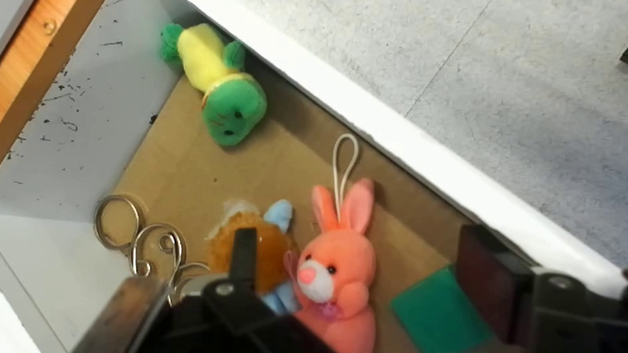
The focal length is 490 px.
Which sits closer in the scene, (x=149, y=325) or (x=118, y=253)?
(x=149, y=325)

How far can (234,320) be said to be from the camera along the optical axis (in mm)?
101

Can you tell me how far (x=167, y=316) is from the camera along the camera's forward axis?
0.108m

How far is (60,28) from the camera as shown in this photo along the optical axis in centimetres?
20.7

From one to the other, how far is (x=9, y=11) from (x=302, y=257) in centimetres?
16.5

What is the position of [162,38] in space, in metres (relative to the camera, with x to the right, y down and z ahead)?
(-0.079, -0.072, 0.251)

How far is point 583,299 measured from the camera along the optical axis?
11.7 cm

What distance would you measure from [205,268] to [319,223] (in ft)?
0.258

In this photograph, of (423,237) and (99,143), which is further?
(99,143)

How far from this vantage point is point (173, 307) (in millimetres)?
116

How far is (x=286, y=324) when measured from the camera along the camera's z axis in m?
0.095

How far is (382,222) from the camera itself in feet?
0.732

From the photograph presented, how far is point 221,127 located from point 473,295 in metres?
0.141

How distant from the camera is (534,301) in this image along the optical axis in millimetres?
113

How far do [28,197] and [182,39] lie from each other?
115 mm

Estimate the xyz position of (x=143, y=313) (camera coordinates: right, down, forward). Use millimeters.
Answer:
(-37, 30, 103)

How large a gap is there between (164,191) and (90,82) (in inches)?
2.90

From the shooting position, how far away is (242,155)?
25.7 centimetres

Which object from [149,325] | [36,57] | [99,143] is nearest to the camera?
[149,325]

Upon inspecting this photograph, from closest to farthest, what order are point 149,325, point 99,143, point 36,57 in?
point 149,325 → point 36,57 → point 99,143

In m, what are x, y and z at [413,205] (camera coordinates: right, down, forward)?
(0.044, 0.013, 0.218)

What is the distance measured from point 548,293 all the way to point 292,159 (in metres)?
0.147
